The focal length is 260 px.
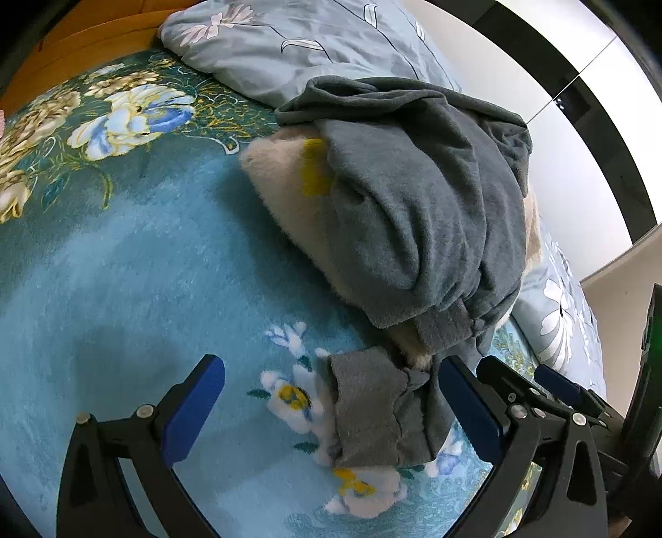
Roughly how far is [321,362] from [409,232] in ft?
0.417

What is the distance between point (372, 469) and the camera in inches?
6.93

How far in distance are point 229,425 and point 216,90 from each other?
459 mm

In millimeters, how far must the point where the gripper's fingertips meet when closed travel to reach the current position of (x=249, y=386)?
85

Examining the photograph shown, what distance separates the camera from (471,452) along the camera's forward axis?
0.228 meters

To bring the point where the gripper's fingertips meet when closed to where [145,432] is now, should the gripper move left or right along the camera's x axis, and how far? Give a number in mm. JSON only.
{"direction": "left", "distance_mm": 56}

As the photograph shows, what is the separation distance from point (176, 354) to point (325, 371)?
119mm

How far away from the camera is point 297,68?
0.953 ft

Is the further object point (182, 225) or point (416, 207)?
point (182, 225)

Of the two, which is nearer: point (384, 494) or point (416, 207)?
point (416, 207)

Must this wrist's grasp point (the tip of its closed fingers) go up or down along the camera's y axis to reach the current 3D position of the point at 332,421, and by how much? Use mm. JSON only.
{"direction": "down", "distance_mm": 76}

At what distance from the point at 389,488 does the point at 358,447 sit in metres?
0.066

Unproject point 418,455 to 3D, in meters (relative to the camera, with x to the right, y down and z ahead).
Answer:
(0.084, 0.160, 0.189)

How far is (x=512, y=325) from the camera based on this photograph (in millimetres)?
354

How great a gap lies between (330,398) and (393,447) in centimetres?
7.3

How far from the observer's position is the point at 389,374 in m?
0.200

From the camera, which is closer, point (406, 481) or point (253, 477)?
point (253, 477)

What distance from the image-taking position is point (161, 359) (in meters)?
0.151

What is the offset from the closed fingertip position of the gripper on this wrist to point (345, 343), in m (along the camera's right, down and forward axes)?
(0.014, 0.017, 0.088)

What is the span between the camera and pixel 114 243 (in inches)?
6.17

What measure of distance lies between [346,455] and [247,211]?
0.232m

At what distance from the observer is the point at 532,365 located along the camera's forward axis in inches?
13.42

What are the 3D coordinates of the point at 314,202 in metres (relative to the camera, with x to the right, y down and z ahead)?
(-0.011, -0.057, 0.172)

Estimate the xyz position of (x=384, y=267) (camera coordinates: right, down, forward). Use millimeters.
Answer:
(31, -10, 140)

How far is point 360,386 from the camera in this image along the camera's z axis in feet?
0.631
